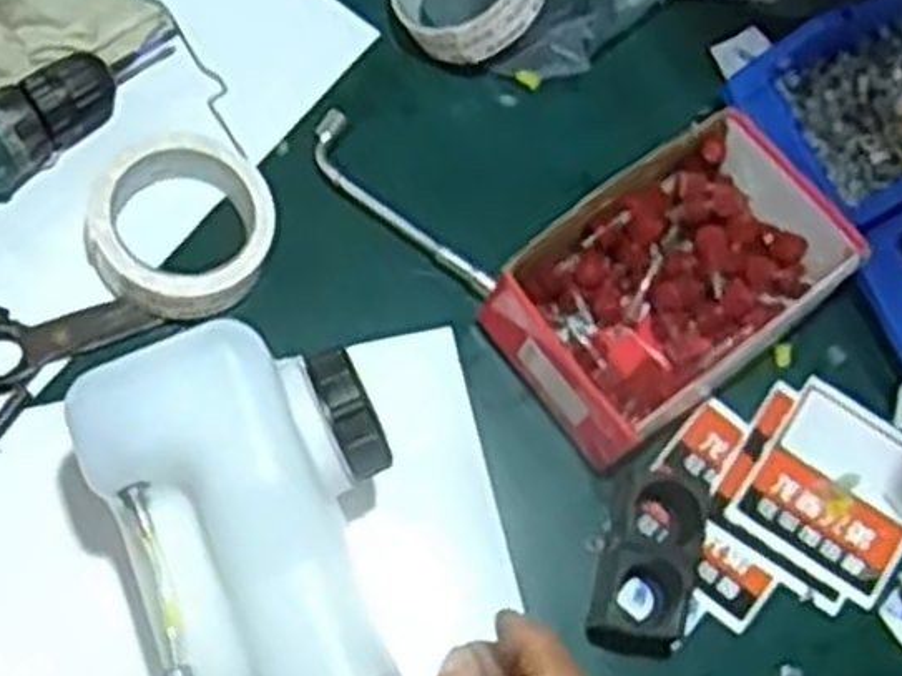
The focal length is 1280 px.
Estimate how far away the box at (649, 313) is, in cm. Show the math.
Edges: (531, 392), (805, 175)
True span ≈ 19.0 cm
Span in pixels = √((805 − 531)² + (392 − 175)²) = 350 px
Depth = focal length × true span / span in pixels = 1280 × 19.0 / 350 = 69.5 cm
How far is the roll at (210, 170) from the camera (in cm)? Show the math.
Edges: (84, 228), (276, 228)
True span ≈ 10.7 cm
Span in pixels = 276 − 84 = 192 px
Depth = focal length × true span / span in pixels = 1280 × 10.7 / 192 = 71.3 cm
